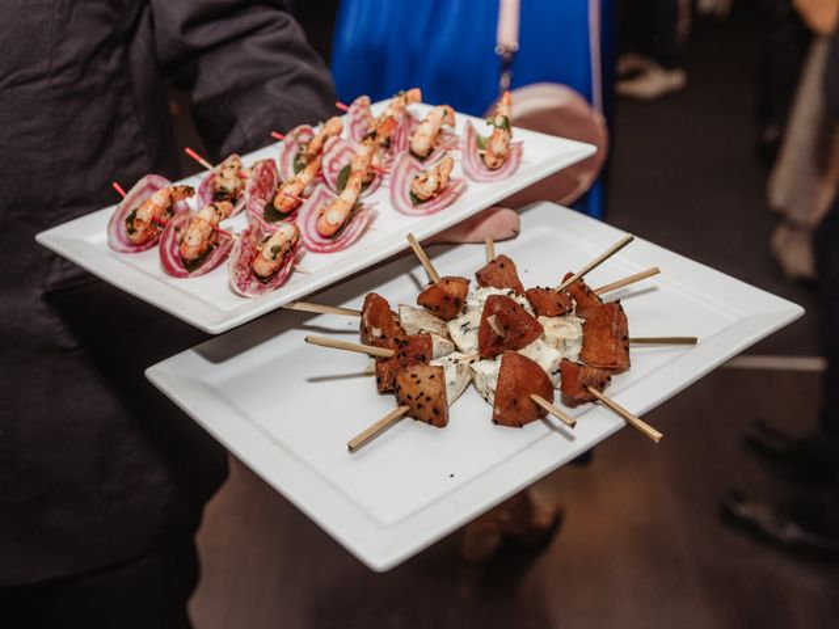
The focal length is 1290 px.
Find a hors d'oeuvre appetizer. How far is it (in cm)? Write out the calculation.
Pixel: (492, 147)
Edges: (481, 181), (510, 95)
Span in the image = √((510 - 481)² + (181 - 95)²) = 91 px
Physical span ≈ 6.0 cm
Distance = focal length · physical span / span in the image = 1290 · 6.0 / 91 = 85.1 cm
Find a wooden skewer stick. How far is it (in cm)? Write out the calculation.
Pixel: (349, 346)
Edges: (306, 338), (395, 353)
Span in the image = √((395 - 306)² + (353 - 338)²) = 90 px
Physical span ≈ 5.1 cm
Distance = focal length · physical span / span in the image = 1290 · 5.1 / 90 = 73.1 cm
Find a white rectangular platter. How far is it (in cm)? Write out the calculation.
Pixel: (467, 454)
Edges: (231, 448), (797, 307)
Span in the image = √((797 - 231)² + (448 - 307)²) = 583 px
Physical span ≈ 32.3 cm
Distance = focal length · physical span / span in the image = 1290 · 32.3 / 583 = 71.5 cm
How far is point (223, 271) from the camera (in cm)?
77.9
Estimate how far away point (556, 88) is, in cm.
98.5
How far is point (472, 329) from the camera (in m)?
0.760
